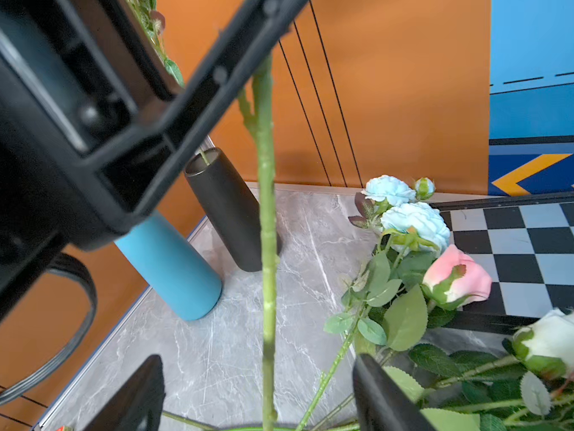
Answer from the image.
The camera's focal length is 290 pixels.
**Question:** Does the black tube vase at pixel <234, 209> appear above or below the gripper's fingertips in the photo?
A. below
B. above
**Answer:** B

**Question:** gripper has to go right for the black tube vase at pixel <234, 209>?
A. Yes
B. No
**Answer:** B

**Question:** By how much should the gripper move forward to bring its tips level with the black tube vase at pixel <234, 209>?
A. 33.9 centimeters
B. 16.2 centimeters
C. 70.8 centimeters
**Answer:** A

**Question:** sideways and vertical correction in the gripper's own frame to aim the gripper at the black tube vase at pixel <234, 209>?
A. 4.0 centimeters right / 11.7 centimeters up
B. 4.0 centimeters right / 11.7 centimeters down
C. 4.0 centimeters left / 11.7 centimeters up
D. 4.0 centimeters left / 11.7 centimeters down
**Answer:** D

